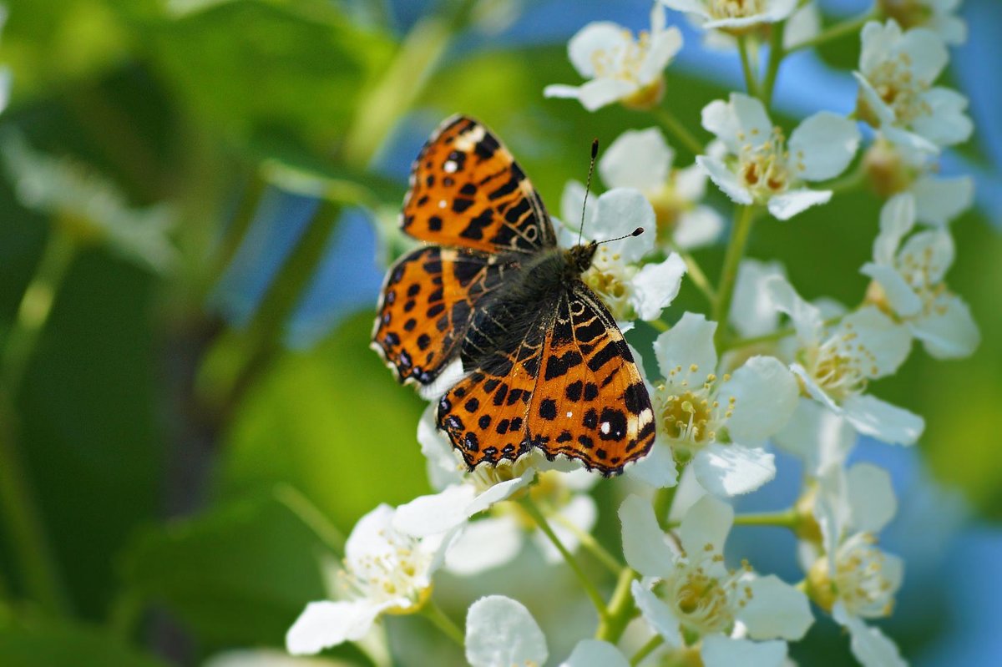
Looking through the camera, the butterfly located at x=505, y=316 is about 5.5 inches away.
